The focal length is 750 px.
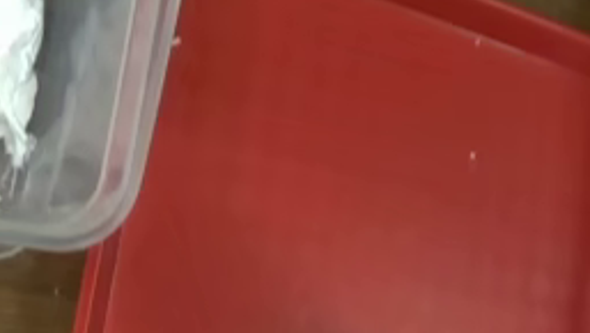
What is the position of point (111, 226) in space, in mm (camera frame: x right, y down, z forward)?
(-44, 14, 175)

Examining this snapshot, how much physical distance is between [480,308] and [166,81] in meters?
0.182

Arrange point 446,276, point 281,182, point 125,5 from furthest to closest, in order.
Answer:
point 446,276
point 281,182
point 125,5

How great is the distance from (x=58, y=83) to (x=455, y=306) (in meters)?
0.207

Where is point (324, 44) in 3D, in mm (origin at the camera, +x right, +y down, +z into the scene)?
(12, -53, 333)

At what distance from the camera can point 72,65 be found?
0.253m

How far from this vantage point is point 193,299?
28.9 centimetres

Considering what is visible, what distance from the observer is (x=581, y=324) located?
1.299 feet

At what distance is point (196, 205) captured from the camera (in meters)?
0.293

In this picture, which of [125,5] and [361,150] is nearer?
[125,5]

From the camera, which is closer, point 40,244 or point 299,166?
point 40,244

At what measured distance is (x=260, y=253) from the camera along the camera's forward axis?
307 millimetres

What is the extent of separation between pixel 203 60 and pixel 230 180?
5.0cm

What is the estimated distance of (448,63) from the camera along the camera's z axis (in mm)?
369

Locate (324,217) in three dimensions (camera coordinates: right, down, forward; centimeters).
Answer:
(1.1, 2.2, 32.4)

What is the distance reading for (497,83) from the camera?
1.256 ft

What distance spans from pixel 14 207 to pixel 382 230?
0.162m

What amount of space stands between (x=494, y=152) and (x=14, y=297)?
0.770 ft

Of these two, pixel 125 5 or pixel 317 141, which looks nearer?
pixel 125 5

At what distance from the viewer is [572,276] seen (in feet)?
1.299

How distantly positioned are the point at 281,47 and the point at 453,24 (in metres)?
0.096

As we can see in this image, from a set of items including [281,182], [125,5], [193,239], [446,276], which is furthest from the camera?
[446,276]

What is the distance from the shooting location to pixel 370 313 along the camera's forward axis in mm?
332
